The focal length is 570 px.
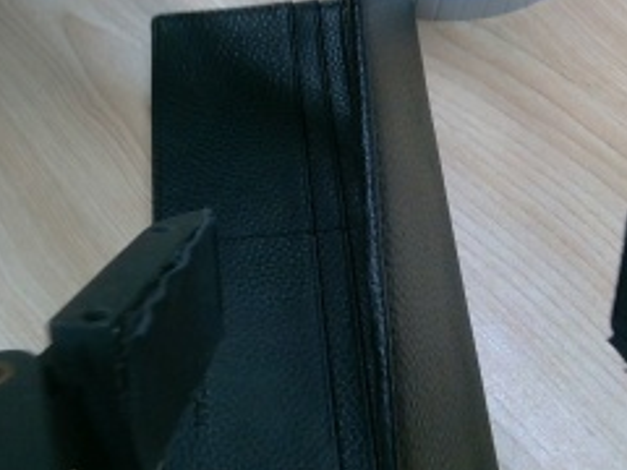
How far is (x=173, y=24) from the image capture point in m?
0.23

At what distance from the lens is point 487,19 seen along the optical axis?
229 millimetres

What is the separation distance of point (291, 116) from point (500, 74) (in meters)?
0.09

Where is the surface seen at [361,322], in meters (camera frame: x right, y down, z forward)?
(0.016, 0.028, 0.184)

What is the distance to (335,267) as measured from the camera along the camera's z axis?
19.0 cm

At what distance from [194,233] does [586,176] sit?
0.17 metres

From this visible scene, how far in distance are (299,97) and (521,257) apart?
0.10 metres

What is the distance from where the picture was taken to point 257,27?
21.8cm

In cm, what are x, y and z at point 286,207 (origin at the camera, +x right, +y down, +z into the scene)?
(-0.9, -1.0, 19.5)

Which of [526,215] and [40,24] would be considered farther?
[40,24]

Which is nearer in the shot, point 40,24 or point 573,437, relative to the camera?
point 573,437

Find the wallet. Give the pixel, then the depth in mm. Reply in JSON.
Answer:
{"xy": [262, 155], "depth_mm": 202}

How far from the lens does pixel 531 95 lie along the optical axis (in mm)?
218

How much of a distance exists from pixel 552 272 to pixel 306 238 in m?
0.09

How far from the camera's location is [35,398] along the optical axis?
6.6 cm

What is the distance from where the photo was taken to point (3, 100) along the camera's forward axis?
0.743 ft

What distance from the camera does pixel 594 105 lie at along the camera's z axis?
215 mm

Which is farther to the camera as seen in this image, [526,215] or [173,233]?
[526,215]
